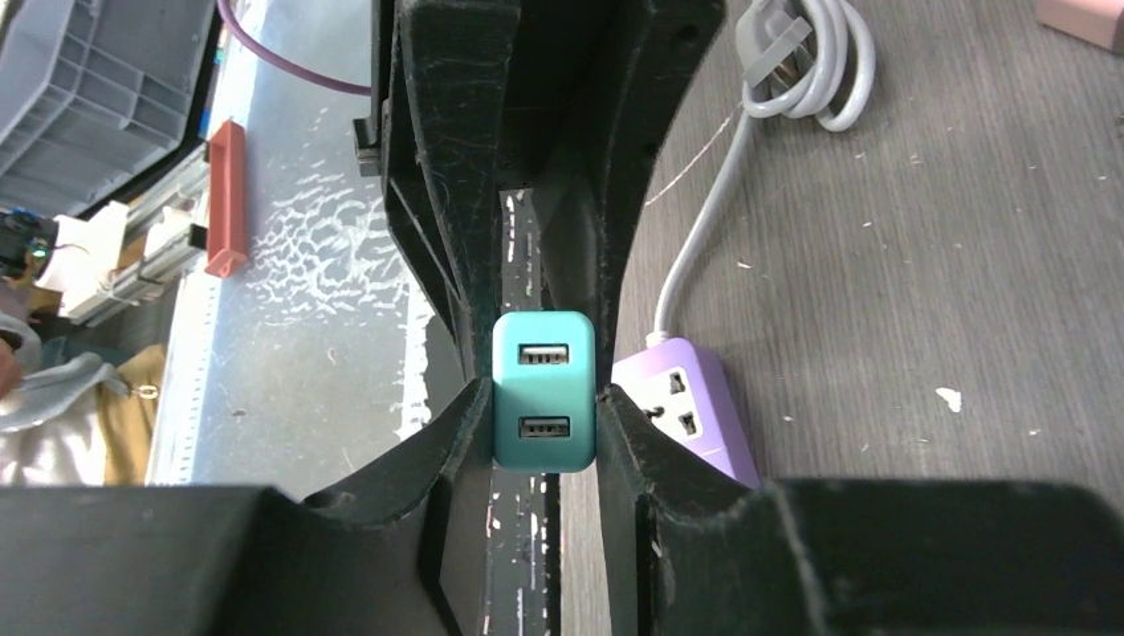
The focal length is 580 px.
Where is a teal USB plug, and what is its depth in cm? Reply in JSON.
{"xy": [544, 380], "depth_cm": 13.9}
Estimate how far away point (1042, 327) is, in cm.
21.2
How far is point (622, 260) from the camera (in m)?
0.161
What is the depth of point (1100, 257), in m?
0.206
